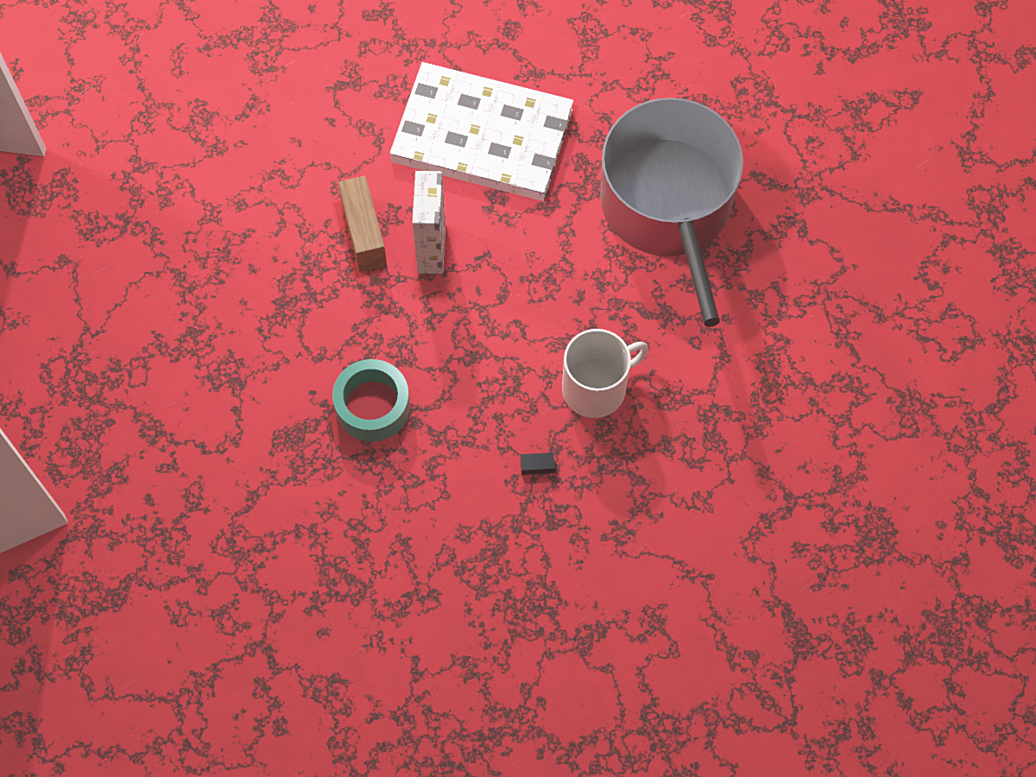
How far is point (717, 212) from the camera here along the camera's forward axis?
100.24 inches

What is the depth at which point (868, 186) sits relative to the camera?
2676 millimetres

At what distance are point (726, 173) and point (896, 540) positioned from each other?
1.964 feet

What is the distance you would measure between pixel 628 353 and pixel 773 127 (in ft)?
1.593

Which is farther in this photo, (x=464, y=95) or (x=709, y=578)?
(x=464, y=95)

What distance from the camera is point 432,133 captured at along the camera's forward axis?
267.2 centimetres

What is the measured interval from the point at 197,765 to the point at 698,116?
3.767ft

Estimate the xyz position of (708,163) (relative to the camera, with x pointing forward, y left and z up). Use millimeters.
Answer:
(2684, -283, 335)

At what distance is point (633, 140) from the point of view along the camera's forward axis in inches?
105.28

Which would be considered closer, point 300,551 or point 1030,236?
point 300,551

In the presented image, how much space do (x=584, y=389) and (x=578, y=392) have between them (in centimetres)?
2.2

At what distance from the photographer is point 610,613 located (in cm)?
243.5

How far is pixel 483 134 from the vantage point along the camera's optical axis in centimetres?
267.2

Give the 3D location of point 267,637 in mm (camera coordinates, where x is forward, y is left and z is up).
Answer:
(2419, 336, -334)

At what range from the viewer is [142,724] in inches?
93.51

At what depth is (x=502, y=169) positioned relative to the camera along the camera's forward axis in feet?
8.697
